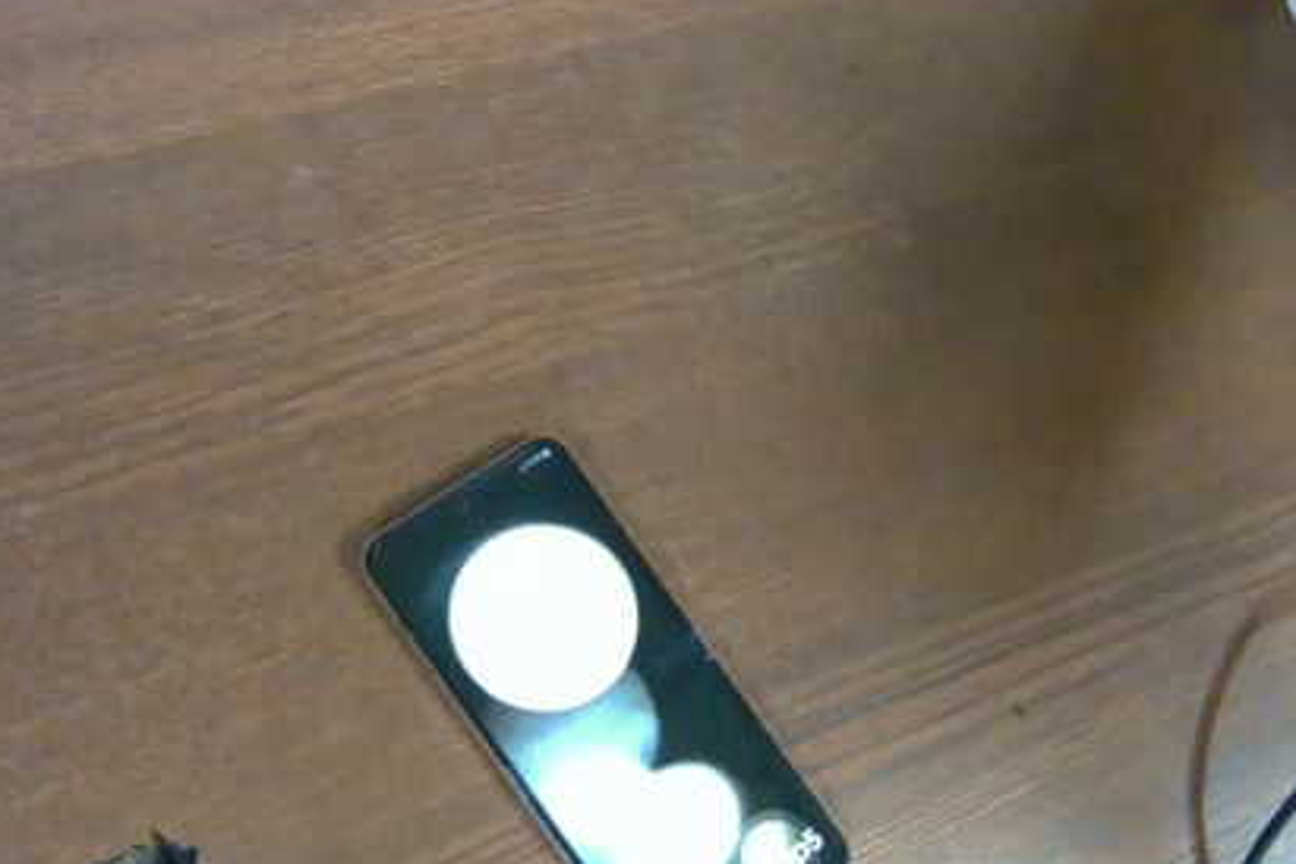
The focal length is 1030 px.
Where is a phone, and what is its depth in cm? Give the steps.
Position in the image: (679, 811)
Edge pixels: (514, 784), (704, 648)
Size in the image = sqrt((704 - 514)^2 + (784 - 648)^2) = 234 px
True size: about 7.0 cm
Distance from the camera = focal length * true size / size in the image = 1030 * 7.0 / 234 = 30.8 cm
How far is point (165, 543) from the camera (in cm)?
29.6
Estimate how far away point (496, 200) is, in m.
0.34
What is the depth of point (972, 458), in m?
0.36
